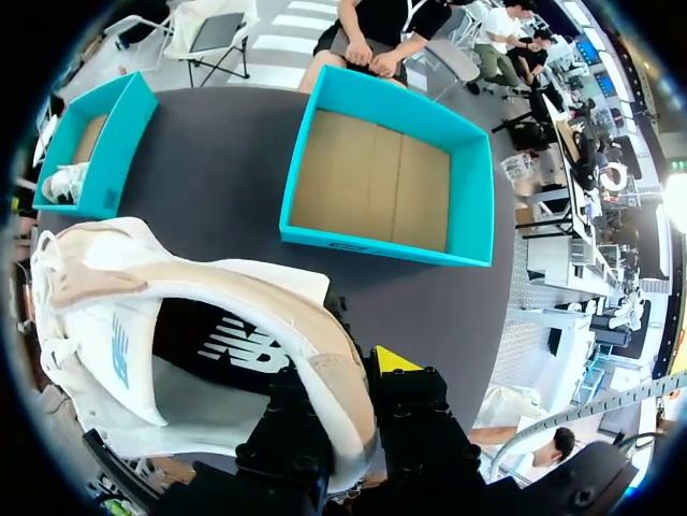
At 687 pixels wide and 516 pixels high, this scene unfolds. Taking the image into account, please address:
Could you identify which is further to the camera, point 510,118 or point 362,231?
point 510,118

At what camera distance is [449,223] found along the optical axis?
0.505m

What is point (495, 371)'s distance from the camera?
1732mm

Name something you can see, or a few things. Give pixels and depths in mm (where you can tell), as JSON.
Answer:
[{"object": "sneaker", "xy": [162, 324]}, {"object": "shoebox", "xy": [386, 183], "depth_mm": 452}]

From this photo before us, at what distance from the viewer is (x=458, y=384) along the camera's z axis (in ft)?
1.801

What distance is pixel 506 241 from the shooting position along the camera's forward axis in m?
0.598

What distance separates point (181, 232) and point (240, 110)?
280 mm

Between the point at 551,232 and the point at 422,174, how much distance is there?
190.6cm

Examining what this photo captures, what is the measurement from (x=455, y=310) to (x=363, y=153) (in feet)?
1.411

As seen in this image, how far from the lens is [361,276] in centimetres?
44.3

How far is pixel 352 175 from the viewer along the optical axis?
427 mm

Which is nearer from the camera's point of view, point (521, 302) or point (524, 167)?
point (524, 167)

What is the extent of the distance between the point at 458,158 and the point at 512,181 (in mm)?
1838

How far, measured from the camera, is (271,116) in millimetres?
370

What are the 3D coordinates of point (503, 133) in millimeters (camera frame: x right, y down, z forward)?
(1551, -1398, 1753)

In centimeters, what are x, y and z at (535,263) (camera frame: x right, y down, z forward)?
(175.4, -0.6, 175.6)

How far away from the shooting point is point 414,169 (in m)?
0.474

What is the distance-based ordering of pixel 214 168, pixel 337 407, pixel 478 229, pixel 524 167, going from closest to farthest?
1. pixel 337 407
2. pixel 214 168
3. pixel 478 229
4. pixel 524 167
